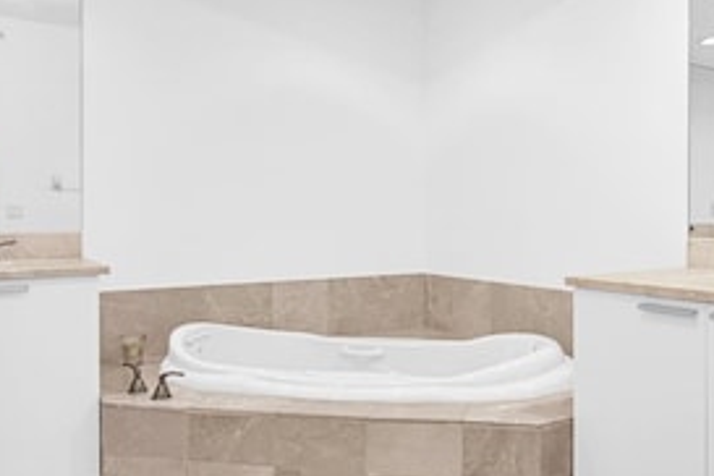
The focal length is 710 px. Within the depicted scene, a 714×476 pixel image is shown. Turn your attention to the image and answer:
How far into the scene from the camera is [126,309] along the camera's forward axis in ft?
10.1

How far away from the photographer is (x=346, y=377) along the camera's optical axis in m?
2.49

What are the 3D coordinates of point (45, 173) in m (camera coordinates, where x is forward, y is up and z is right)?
(2.94, 0.26, -1.20)

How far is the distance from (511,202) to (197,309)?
4.77ft

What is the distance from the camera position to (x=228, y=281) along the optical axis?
3289 mm

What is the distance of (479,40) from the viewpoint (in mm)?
3292

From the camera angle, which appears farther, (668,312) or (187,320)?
(187,320)

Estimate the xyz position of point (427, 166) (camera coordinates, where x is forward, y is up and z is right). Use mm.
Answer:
(3675, 376, 386)

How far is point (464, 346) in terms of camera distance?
302 cm

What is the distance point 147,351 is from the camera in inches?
122

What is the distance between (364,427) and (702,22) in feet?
5.64

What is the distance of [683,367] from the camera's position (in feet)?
5.67

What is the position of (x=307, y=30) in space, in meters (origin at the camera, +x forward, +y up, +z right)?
(3.42, 0.99, -0.22)

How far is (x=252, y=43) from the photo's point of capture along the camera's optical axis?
10.9 feet

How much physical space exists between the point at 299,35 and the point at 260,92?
347 mm

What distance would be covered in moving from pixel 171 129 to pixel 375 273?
1174 millimetres

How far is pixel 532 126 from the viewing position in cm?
301

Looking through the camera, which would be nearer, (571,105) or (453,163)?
(571,105)

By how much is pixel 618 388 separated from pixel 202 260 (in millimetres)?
1944

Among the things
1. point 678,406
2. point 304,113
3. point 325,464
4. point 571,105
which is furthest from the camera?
point 304,113

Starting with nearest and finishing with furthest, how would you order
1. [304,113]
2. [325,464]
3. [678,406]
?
[678,406] → [325,464] → [304,113]

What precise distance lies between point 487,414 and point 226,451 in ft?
2.71
